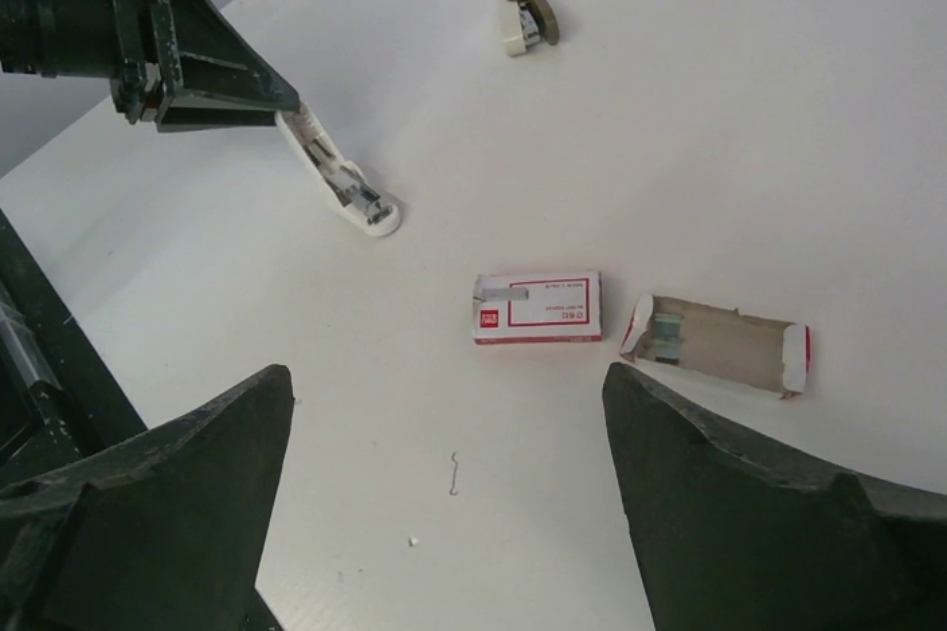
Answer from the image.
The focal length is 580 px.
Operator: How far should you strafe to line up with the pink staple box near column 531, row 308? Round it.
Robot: 4 centimeters right, roughly.
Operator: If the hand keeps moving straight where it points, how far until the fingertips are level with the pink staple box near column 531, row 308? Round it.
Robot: Approximately 11 centimeters.
